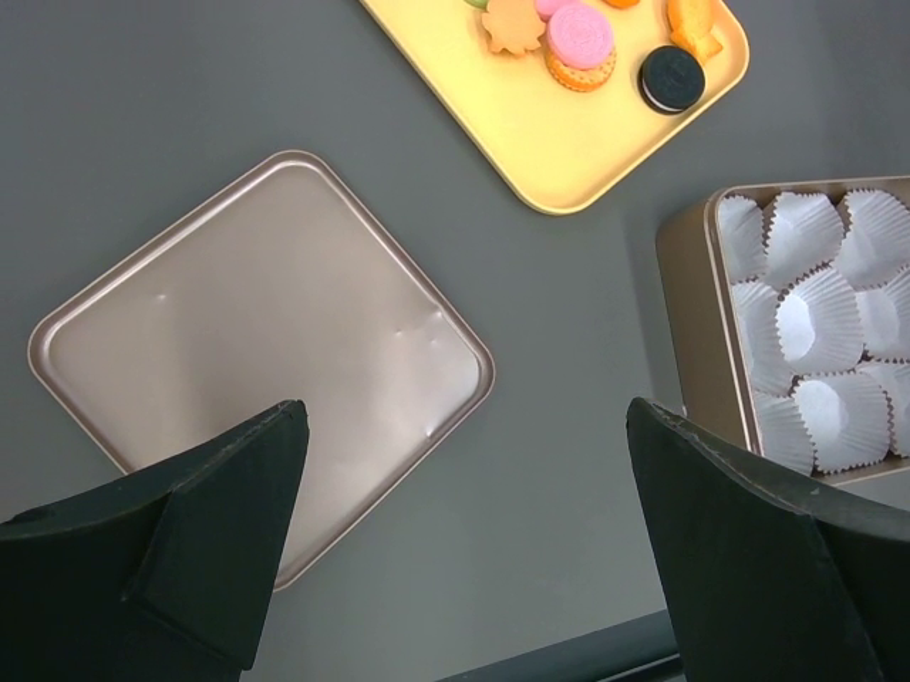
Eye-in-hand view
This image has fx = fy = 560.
What is the current distance between the fingertips and the pink cookie located at column 579, row 31? Roughly is fine. -> Around 0.31 m to the pink cookie located at column 579, row 31.
Does the TCP fall short of the black cookie located at column 671, row 74 after 0.15 m along its heading? (yes/no) -> Yes
teleop check: sideways distance from claw to the black cookie located at column 671, row 74? Roughly is fine. -> It's 0.14 m right.
